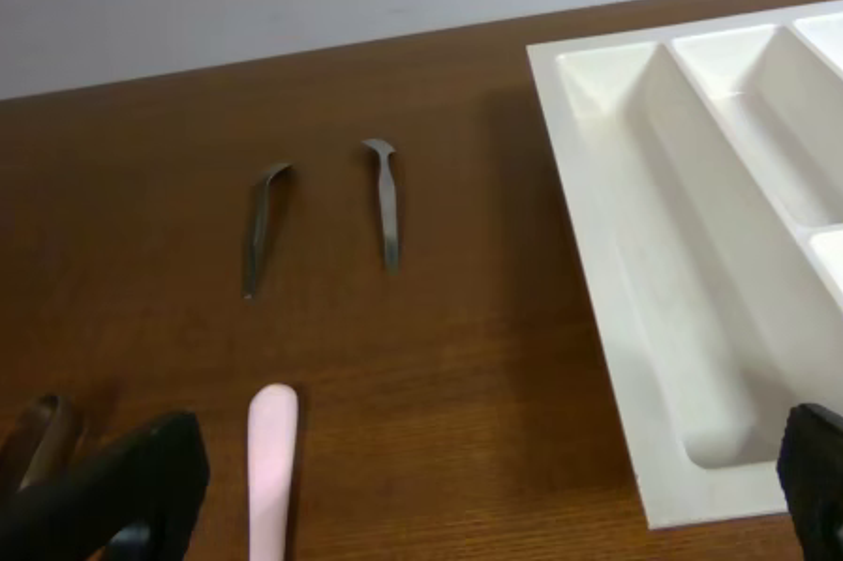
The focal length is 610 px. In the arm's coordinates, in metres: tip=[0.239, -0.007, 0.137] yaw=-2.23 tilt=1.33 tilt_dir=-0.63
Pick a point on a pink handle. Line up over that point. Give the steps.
Pink handle: pixel (276, 404)
Spot straight below the gripper: below the image
Gap right in the image ≈ -0.116 m
Gap up in the image ≈ 0.107 m
Image right, in the arm's axes = (cos(yaw), sin(yaw)) = (cos(-2.23), sin(-2.23)) = (-0.612, -0.790)
Image up, in the arm's axes = (-sin(yaw), cos(yaw)) = (0.790, -0.612)
Move = gap right × image right + gap up × image up = -0.116 × (-0.612, -0.790) + 0.107 × (0.790, -0.612) = (0.156, 0.026) m
Target = tip + move = (0.239, -0.007) + (0.156, 0.026) = (0.395, 0.019) m
Length of the move = √(0.156² + 0.026²) = 0.158 m
Lined up to begin with (within 0.02 m)? 0.158 ≥ 0.02, so no
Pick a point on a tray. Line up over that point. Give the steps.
Tray: pixel (827, 154)
Spot straight below the gripper: below the image
Gap right in the image ≈ 0.181 m
Gap up in the image ≈ 0.249 m
Image right, in the arm's axes = (cos(yaw), sin(yaw)) = (cos(-2.23), sin(-2.23)) = (-0.612, -0.790)
Image up, in the arm's axes = (-sin(yaw), cos(yaw)) = (0.790, -0.612)
Move = gap right × image right + gap up × image up = 0.181 × (-0.612, -0.790) + 0.249 × (0.790, -0.612) = (0.086, -0.295) m
Target = tip + move = (0.239, -0.007) + (0.086, -0.295) = (0.325, -0.302) m
Length of the move = √(0.086² + (-0.295)²) = 0.307 m
Lined up to begin with (within 0.02 m)? 0.307 ≥ 0.02, so no
